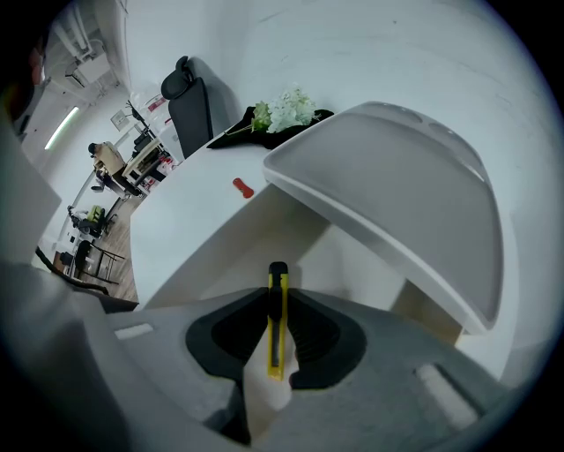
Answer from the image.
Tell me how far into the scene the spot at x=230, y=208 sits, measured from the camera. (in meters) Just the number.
0.202

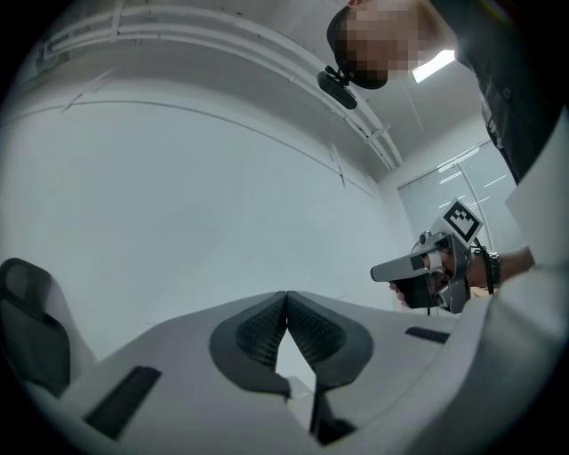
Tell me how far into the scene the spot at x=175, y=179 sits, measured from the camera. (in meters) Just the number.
0.456

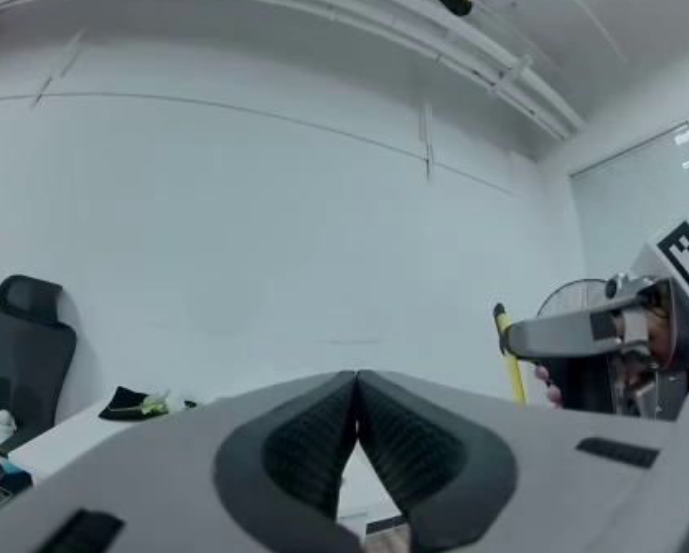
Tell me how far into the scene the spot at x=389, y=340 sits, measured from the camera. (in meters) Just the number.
1.181

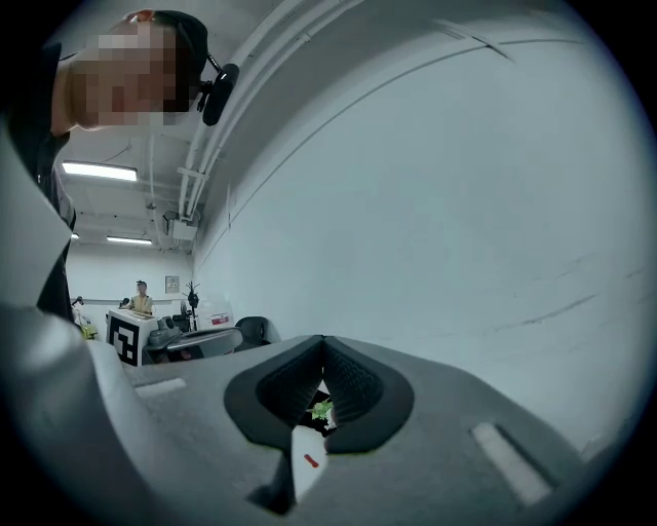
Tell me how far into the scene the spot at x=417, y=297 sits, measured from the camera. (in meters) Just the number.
0.437

